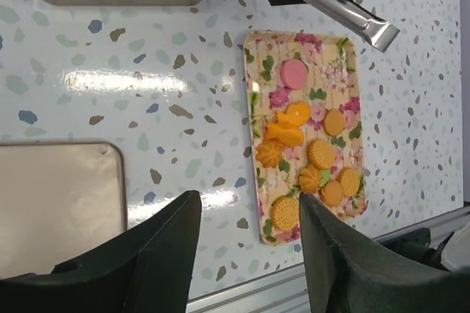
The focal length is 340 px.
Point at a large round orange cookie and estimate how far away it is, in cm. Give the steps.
Location: (320, 151)
Opposite edges: (321, 140), (321, 169)
Apparent size = 169 - 140 = 29 px
Actual size ≈ 4.6 cm
Distance = focal length * actual size / apparent size = 340 * 4.6 / 29 = 53.9 cm
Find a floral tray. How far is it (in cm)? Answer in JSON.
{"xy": [328, 56], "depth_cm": 53.8}
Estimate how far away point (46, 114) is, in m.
0.332
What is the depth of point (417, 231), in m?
0.675
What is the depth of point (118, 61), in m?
0.369
